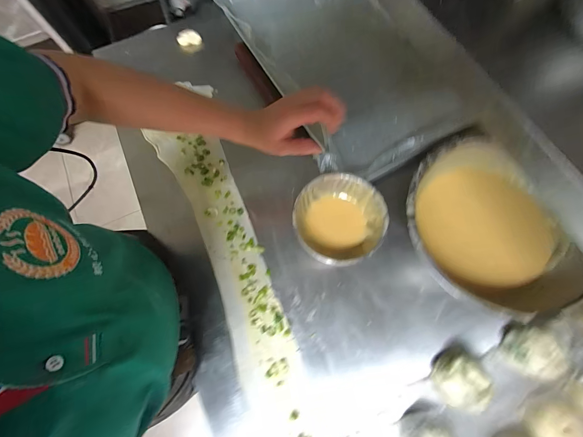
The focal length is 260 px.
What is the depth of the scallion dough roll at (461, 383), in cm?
43.2
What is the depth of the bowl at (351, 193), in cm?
51.3
